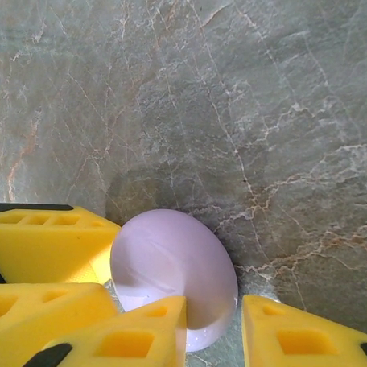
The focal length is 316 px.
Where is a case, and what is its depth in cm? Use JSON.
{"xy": [167, 265], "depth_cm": 9.4}
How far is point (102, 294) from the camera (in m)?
0.093
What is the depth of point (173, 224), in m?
0.099
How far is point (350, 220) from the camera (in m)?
0.077
